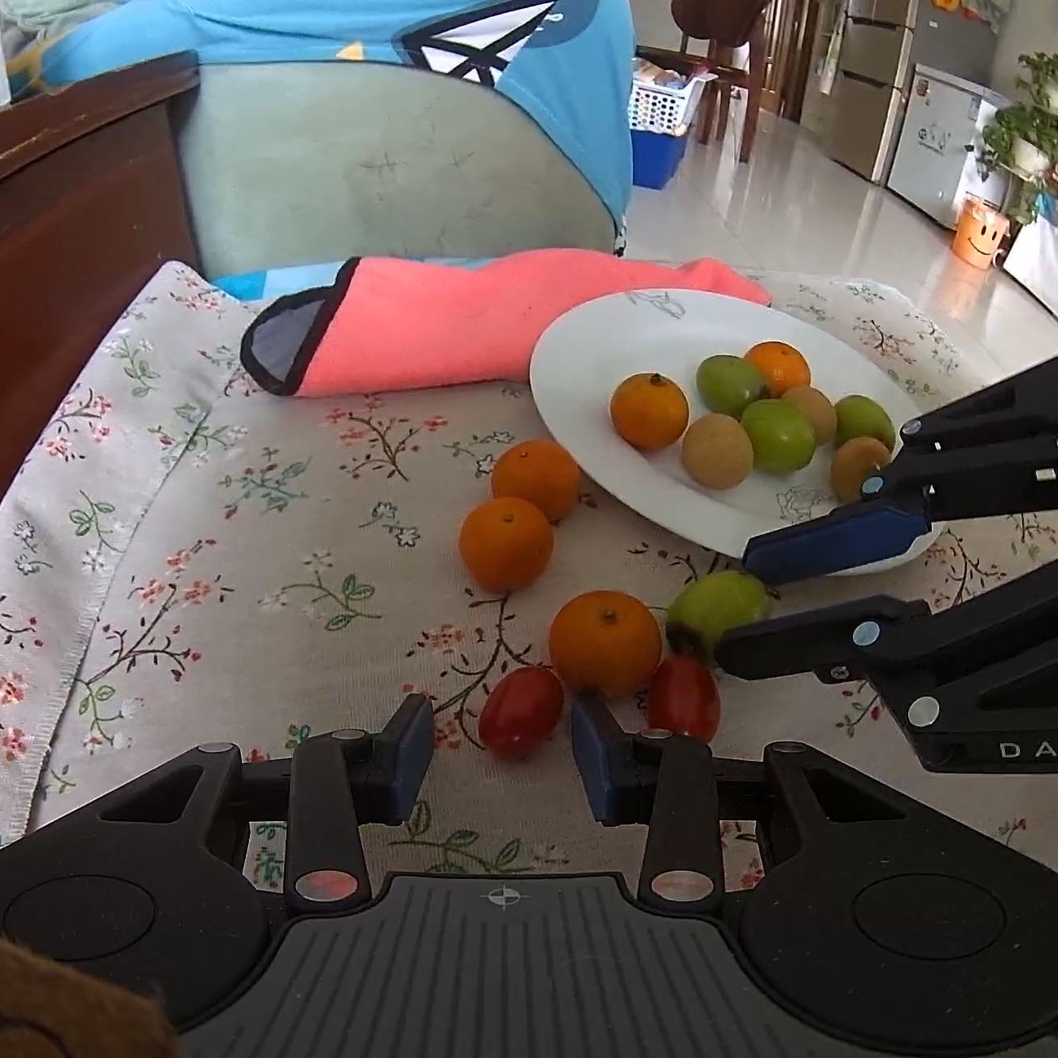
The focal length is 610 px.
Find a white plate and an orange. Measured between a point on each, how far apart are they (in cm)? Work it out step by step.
White plate: pixel (616, 336), depth ≈ 28.9 cm
Orange: pixel (607, 644), depth ≈ 16.3 cm
Difference in the image plane ≈ 13.9 cm
Depth difference = 28.9 - 16.3 = 12.6 cm
Distance = √(difference in the image plane² + depth difference²) = √(13.9² + 12.6²) = 18.8 cm
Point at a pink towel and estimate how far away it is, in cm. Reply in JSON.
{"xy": [394, 325], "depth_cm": 26.2}
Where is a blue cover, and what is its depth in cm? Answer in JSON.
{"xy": [561, 56], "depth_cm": 28.8}
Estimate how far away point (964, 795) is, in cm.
15.1
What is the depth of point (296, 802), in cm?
8.0
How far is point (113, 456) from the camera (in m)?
0.222
